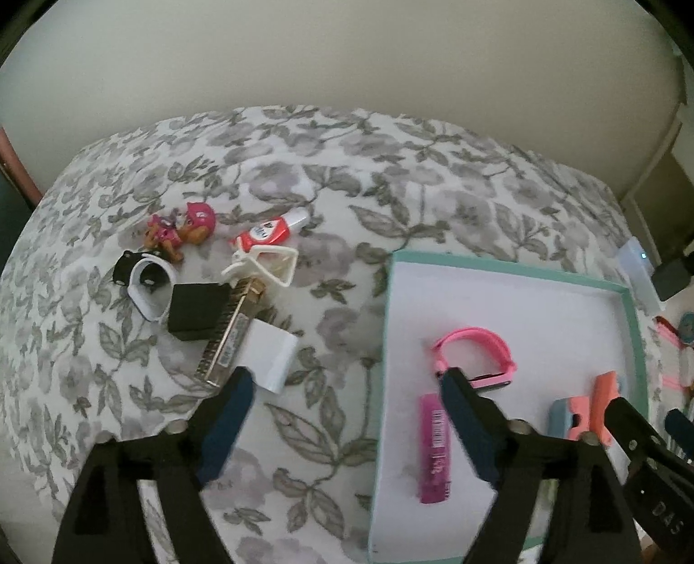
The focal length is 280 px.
Need depth of the surface at [328, 421] from the camera. (Unit: cm)
approximately 17.8 cm
How far is the surface at [428, 380] located from the surface at [401, 428]? (Unit: cm)
approximately 4.0 cm
Would you say the surface at [191, 272] or the surface at [320, 352] is farther from the camera?
the surface at [191, 272]
What distance is the surface at [484, 279] from the camera at? (Unit: cm)
approximately 22.2 cm
What depth does the camera see the surface at [401, 428] at? (Unit: cm)
approximately 17.3 cm
